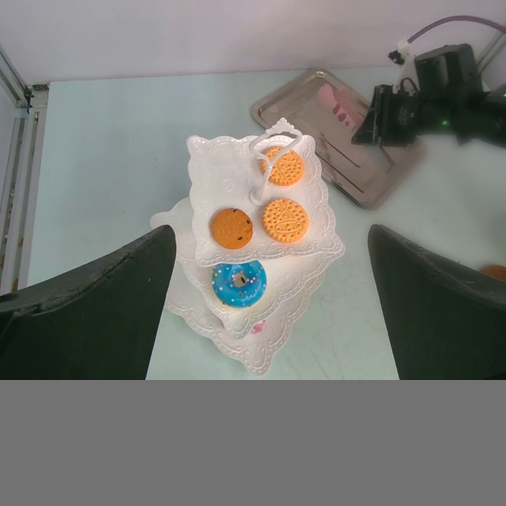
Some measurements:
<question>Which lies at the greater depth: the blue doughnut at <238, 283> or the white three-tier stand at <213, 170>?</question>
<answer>the blue doughnut</answer>
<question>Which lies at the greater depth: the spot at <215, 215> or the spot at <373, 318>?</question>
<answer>the spot at <373, 318></answer>
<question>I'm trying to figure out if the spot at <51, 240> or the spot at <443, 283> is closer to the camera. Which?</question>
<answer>the spot at <443, 283></answer>
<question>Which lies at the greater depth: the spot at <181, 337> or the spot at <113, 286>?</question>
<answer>the spot at <181, 337></answer>
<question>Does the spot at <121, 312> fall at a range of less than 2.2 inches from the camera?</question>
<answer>no</answer>
